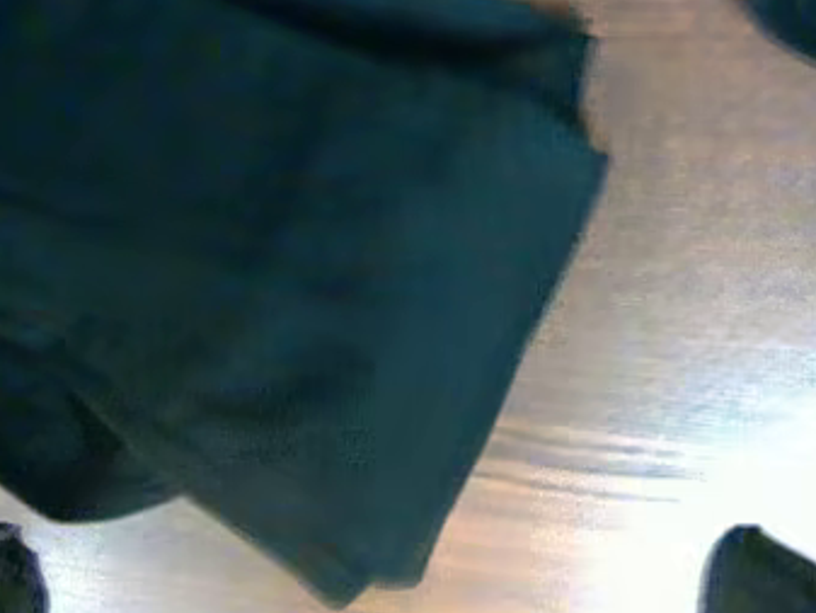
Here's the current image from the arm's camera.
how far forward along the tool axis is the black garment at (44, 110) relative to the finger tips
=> 25.0 centimetres
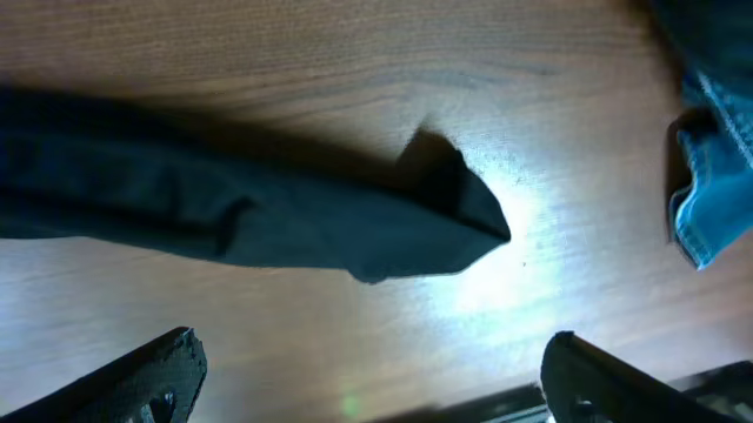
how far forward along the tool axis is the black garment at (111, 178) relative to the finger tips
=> 12.6 centimetres
